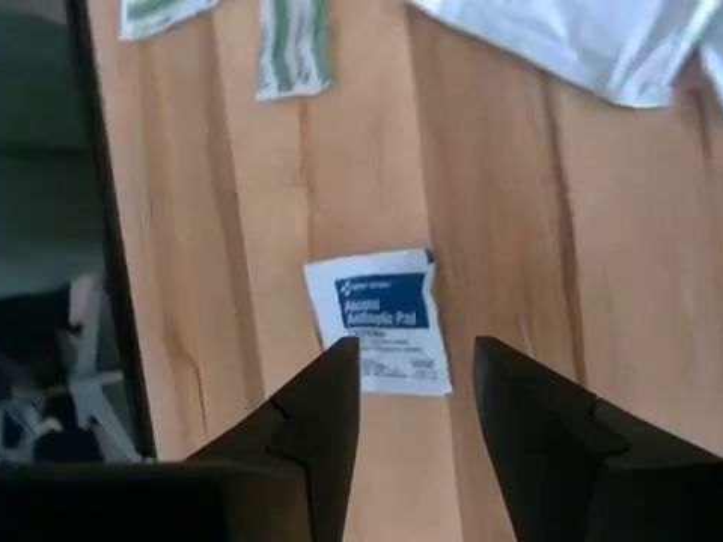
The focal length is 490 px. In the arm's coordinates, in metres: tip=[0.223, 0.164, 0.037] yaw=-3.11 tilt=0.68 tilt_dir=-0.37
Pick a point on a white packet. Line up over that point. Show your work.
White packet: pixel (369, 288)
Where the gripper would land: (504, 320)
Offset right in the image ≈ -0.048 m
Offset up in the image ≈ 0.006 m
Image right, in the arm's axes = (cos(yaw), sin(yaw)) = (cos(-3.11), sin(-3.11)) = (-1.000, -0.032)
Image up, in the arm's axes = (-sin(yaw), cos(yaw)) = (0.032, -1.000)
Move = offset right × image right + offset up × image up = -0.048 × (-1.000, -0.032) + 0.006 × (0.032, -1.000) = (0.048, -0.004) m
New position = tip + move = (0.223, 0.164) + (0.048, -0.004) = (0.271, 0.160) m
Distance to move = √(0.048² + (-0.004)²) = 0.048 m
Lined up already (within 0.02 m)? 0.048 ≥ 0.02, so no
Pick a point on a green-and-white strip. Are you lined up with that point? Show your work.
Green-and-white strip: pixel (295, 70)
Where the gripper would land: (504, 320)
Offset right in the image ≈ -0.077 m
Offset up in the image ≈ 0.083 m
Image right, in the arm's axes = (cos(yaw), sin(yaw)) = (cos(-3.11), sin(-3.11)) = (-1.000, -0.032)
Image up, in the arm's axes = (-sin(yaw), cos(yaw)) = (0.032, -1.000)
Move = offset right × image right + offset up × image up = -0.077 × (-1.000, -0.032) + 0.083 × (0.032, -1.000) = (0.080, -0.081) m
New position = tip + move = (0.223, 0.164) + (0.080, -0.081) = (0.303, 0.083) m
Distance to move = √(0.080² + (-0.081)²) = 0.114 m
Lined up (within 0.02 m)? 0.114 ≥ 0.02, so no
